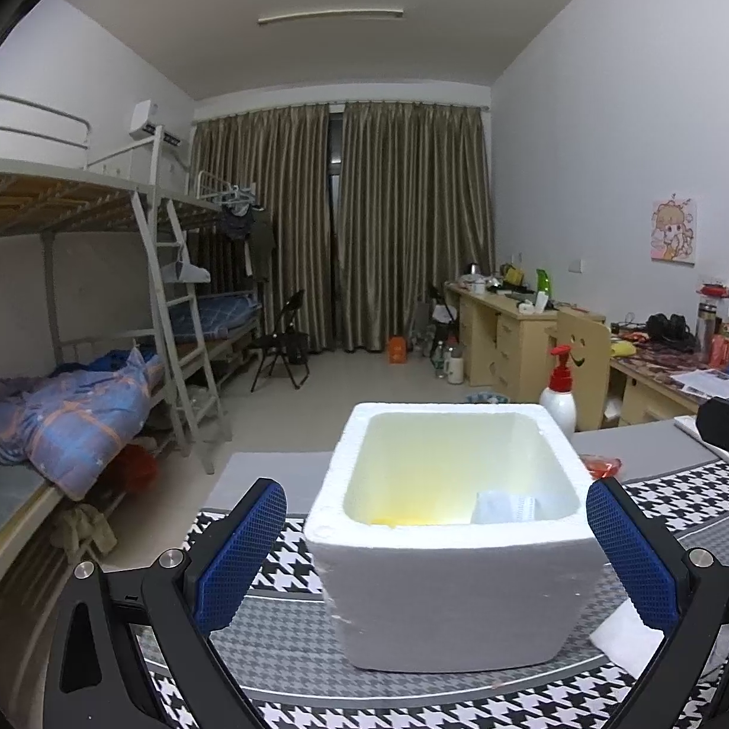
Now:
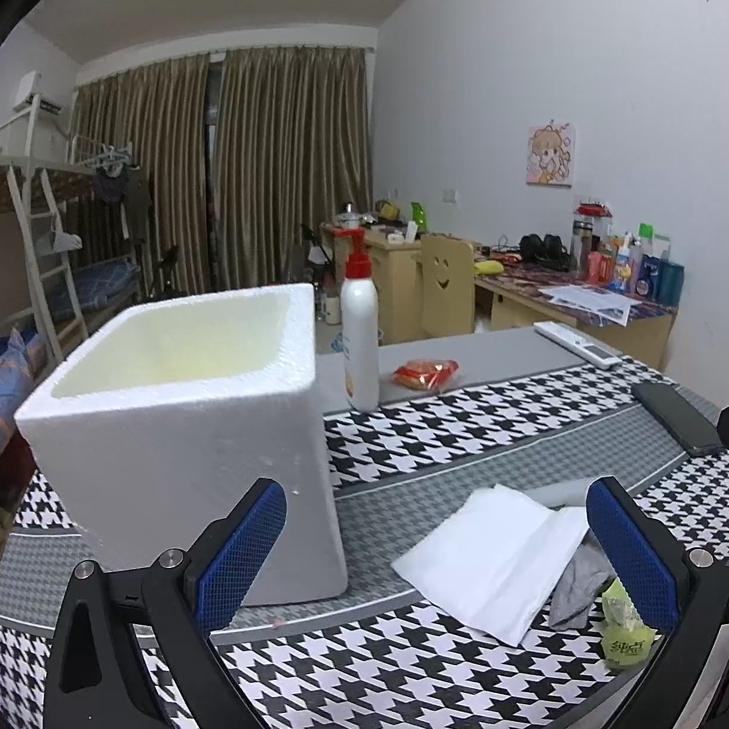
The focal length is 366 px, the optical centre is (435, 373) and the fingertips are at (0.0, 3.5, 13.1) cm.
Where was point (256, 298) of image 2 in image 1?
[499, 416]
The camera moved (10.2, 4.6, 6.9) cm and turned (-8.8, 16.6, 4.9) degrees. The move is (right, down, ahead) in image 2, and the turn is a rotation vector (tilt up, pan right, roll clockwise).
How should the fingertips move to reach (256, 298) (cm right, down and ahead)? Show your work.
Match in image 1: (499, 416)
Lens distortion: too large to triangulate
Estimated depth ≈ 25.7 cm
Right of the camera ≈ -14.0 cm
Down from the camera ≈ -5.9 cm
Offset = (right, down, depth) - fingertips = (-14.0, -5.9, 25.7) - (0.0, 3.5, 13.1) = (-14.0, -9.4, 12.6) cm
Between the fingers? no
